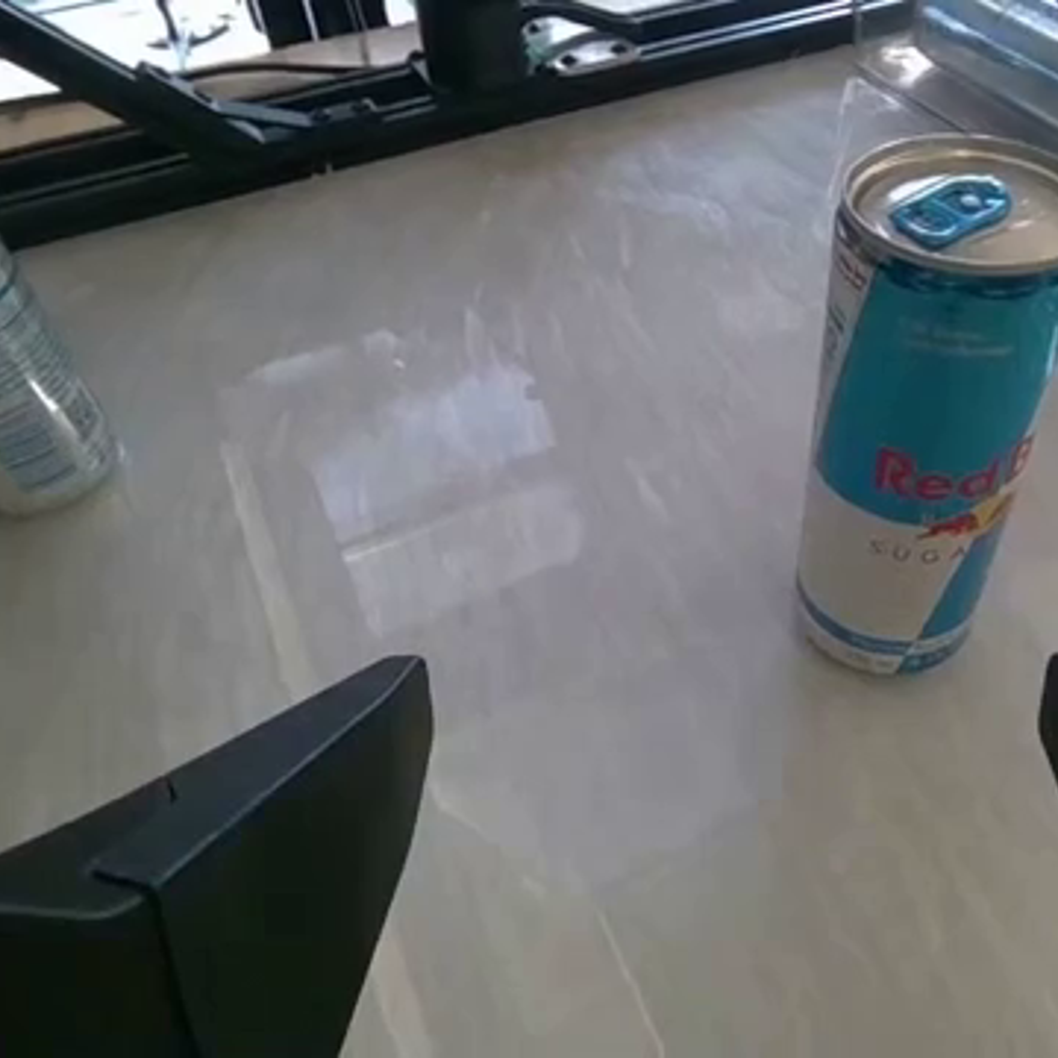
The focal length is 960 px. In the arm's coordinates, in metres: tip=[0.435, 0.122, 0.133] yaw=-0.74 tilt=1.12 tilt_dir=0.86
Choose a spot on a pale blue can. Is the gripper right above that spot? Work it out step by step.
Pale blue can: at (936, 415)
Where the gripper would land: (748, 1047)
Offset right in the image ≈ 0.045 m
Offset up in the image ≈ 0.093 m
Image right, in the arm's axes = (cos(yaw), sin(yaw)) = (cos(-0.74), sin(-0.74)) = (0.738, -0.674)
Image up, in the arm's axes = (-sin(yaw), cos(yaw)) = (0.674, 0.738)
Move = offset right × image right + offset up × image up = 0.045 × (0.738, -0.674) + 0.093 × (0.674, 0.738) = (0.096, 0.038) m
Target = tip + move = (0.435, 0.122) + (0.096, 0.038) = (0.531, 0.160) m
Distance to move = √(0.096² + 0.038²) = 0.103 m
Lined up (within 0.02 m)? 0.103 ≥ 0.02, so no
